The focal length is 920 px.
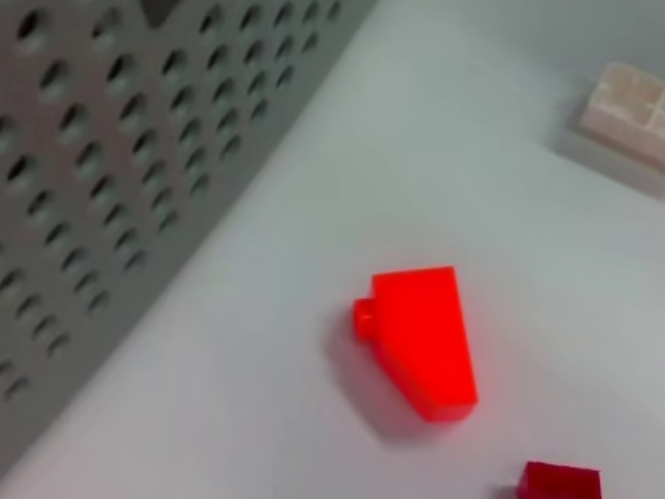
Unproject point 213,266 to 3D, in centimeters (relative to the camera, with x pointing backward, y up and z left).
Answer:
(-21.8, -0.4, 2.8)

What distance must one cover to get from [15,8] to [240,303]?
4.60 inches

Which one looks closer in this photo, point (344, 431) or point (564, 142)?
point (344, 431)

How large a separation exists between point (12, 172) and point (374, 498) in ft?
0.36

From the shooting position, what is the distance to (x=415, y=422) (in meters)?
0.20

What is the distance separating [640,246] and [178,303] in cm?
11.3

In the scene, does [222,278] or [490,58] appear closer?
[222,278]

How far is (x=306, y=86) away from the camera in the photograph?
0.697 ft

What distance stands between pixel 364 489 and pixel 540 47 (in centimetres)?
12.7

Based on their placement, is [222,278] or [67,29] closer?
[67,29]

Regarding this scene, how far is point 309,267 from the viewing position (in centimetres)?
21.9

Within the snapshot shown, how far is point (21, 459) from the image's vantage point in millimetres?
199

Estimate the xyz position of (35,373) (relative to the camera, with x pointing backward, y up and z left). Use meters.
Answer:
(-0.167, -0.022, 0.053)

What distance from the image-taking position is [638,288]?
0.22m

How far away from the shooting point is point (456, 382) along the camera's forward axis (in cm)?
19.4

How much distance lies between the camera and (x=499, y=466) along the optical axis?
0.20 metres

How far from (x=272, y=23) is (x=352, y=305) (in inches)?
2.85

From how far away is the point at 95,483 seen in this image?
0.20m

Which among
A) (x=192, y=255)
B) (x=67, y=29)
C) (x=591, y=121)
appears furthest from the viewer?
(x=591, y=121)

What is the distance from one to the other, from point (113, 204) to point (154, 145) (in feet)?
0.04

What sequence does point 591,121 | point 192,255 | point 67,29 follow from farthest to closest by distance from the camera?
1. point 591,121
2. point 192,255
3. point 67,29

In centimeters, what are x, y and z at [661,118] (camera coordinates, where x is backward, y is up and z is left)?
(-22.6, 3.3, -8.2)

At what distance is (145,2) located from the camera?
0.421 feet
